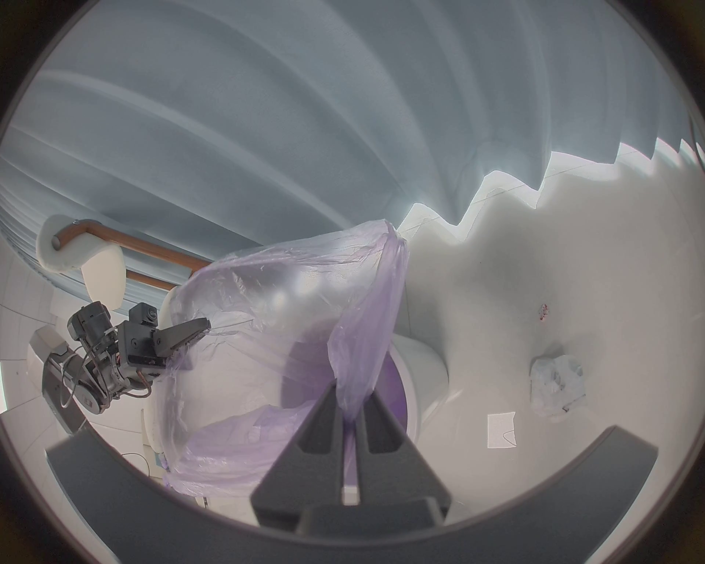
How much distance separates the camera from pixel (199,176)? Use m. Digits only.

0.289

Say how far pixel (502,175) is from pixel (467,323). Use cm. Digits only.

36.1

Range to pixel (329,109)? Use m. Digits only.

0.246

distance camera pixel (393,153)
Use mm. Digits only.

300

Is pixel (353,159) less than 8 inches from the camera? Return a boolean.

False

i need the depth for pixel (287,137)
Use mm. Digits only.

244

